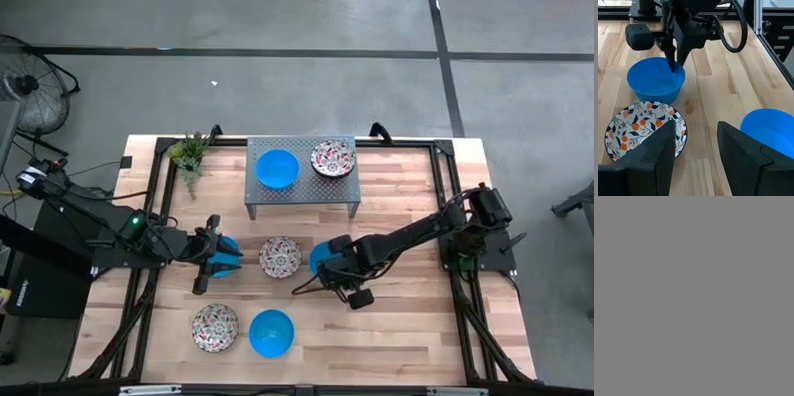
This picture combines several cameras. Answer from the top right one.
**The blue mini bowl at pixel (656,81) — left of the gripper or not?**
Yes.

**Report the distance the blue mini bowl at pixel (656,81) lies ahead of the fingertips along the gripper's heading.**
306 millimetres.

